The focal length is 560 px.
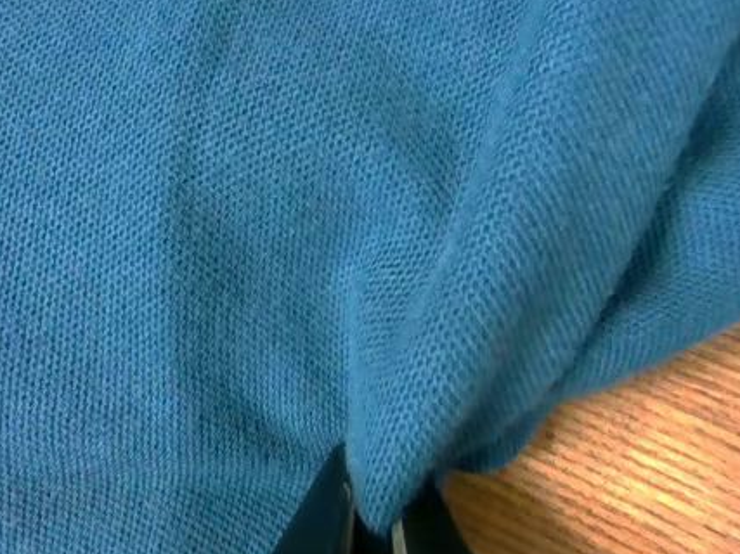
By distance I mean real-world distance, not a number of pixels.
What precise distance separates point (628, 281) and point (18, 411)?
0.103 m

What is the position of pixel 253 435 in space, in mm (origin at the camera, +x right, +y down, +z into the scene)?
(-20, 28, 98)

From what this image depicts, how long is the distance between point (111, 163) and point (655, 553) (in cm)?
11.1

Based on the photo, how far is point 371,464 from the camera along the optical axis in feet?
0.257

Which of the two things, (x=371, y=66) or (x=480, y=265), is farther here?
(x=371, y=66)

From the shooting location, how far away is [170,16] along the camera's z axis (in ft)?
0.329

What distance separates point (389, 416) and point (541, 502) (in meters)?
0.037

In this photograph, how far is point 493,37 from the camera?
0.095 meters

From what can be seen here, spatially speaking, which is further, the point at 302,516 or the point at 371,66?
the point at 371,66

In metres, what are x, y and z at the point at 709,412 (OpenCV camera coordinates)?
(0.054, 0.022, 0.088)

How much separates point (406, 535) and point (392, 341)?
0.100 ft

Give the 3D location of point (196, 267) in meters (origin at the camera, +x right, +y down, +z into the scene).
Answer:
(-0.030, -0.002, 0.097)

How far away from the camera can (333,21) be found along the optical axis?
0.100 metres

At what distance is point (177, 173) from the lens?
9.7 cm

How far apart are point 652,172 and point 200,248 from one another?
0.241 feet

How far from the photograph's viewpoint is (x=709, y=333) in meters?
0.087

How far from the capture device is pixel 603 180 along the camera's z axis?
3.15 inches

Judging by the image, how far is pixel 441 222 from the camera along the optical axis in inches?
3.66

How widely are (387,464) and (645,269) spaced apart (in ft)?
0.166

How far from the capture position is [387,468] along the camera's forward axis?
7.7 centimetres

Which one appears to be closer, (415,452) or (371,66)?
(415,452)
